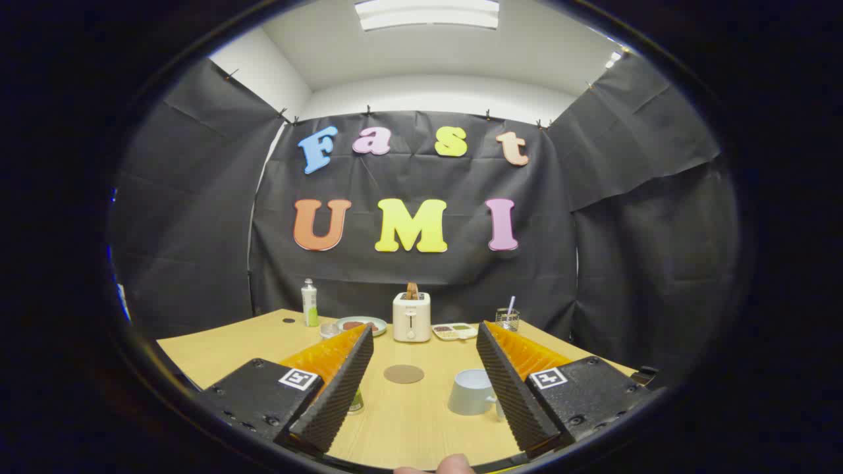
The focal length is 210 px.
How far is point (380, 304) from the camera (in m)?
0.893
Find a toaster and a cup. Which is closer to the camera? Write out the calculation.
Toaster: at (411, 316), depth ≈ 61.3 cm
Cup: at (472, 392), depth ≈ 22.5 cm
Comparison: 22.5 < 61.3
Answer: cup
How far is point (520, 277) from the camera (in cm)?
96.2
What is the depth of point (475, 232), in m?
0.974
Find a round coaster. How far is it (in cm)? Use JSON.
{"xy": [404, 374], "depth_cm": 38.9}
